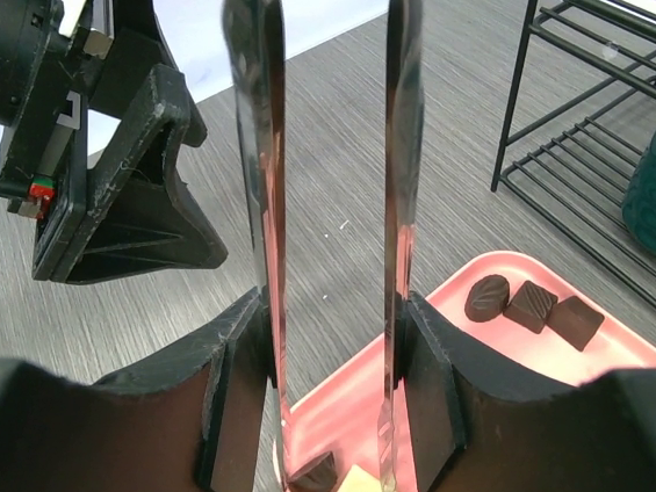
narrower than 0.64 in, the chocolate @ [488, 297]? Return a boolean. false
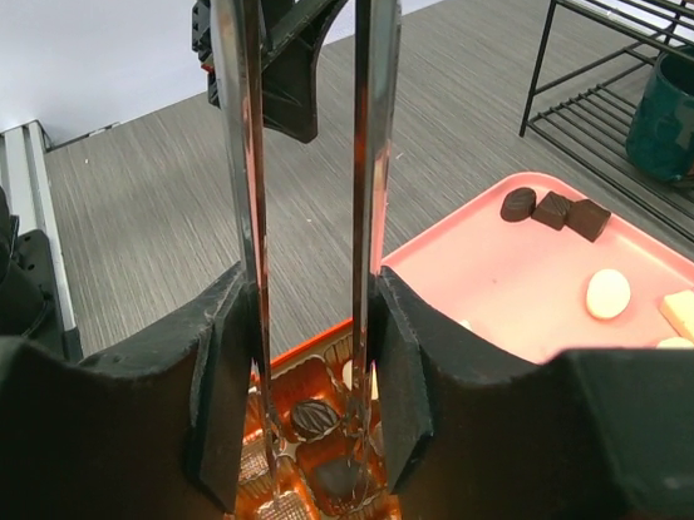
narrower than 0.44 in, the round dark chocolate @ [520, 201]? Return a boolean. false
